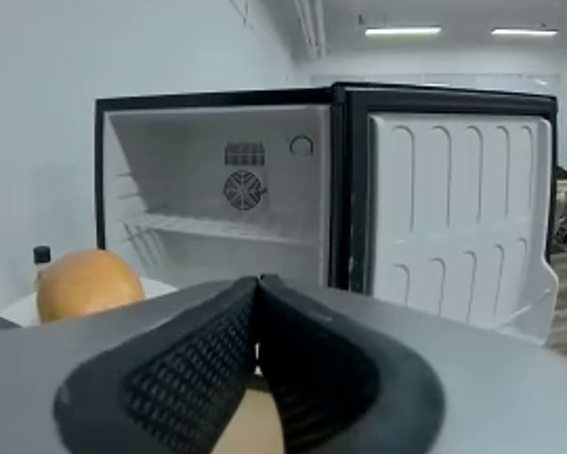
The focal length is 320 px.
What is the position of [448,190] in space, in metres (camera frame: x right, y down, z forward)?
(0.214, -0.038, 0.394)

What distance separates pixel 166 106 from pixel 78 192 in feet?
1.686

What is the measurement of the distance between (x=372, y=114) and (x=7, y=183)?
0.717 meters

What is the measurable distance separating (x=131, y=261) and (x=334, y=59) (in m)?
4.747

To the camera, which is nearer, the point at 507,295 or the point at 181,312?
the point at 181,312

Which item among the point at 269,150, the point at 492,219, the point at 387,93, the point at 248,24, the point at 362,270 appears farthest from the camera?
the point at 248,24

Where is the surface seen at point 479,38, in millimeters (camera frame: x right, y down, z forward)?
(3272, -2769, 4047)

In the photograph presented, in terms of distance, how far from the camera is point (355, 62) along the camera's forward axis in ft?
14.321

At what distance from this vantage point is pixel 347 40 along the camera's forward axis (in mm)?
4267

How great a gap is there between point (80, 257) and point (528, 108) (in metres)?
0.563

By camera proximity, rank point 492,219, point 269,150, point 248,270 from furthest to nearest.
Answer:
point 248,270 → point 269,150 → point 492,219

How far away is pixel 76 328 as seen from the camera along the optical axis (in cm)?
8.0

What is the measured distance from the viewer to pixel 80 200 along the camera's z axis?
2.536 feet

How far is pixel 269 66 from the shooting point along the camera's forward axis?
278.7 centimetres

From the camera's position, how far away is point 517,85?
13.680 ft

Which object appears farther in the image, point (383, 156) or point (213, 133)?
point (213, 133)

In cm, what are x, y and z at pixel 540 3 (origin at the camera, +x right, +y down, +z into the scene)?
(411.4, -303.2, 330.4)

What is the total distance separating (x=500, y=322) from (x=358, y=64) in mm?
4763

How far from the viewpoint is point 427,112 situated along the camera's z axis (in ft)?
1.155

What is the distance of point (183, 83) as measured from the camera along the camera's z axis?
1.240 metres

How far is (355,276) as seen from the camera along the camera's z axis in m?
0.377

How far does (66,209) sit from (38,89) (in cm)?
30.9

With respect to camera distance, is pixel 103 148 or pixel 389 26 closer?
pixel 103 148
